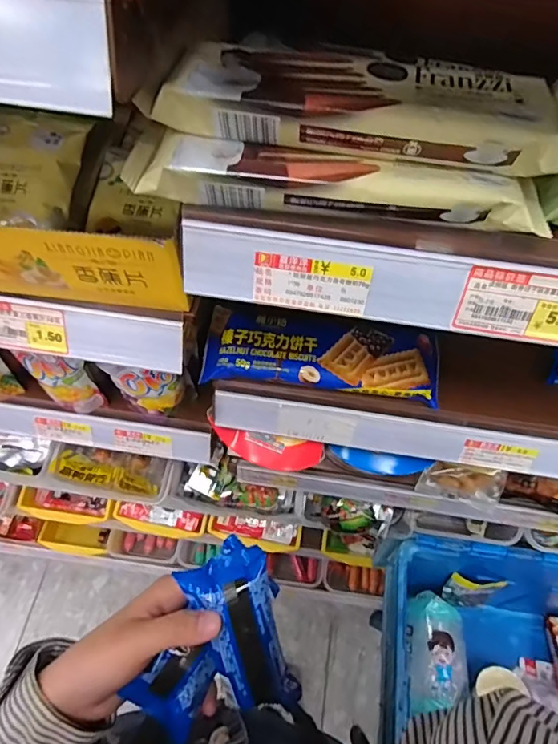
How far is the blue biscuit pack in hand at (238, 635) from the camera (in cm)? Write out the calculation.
Edge pixels: (215, 556), (291, 708)
Physical size ~ 11.0 cm
Apparent size = sqrt((291 - 215)**2 + (708 - 556)**2) = 170 px
Focal length ~ 480 px
Distance = focal length * physical size / apparent size = 480 * 11.0 / 170 = 31.1 cm
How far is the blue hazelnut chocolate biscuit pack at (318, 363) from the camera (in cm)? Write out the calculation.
Edge pixels: (205, 343), (438, 367)
Physical size ~ 20.9 cm
Apparent size = sqrt((438 - 205)**2 + (367 - 343)**2) = 234 px
Distance = focal length * physical size / apparent size = 480 * 20.9 / 234 = 42.9 cm
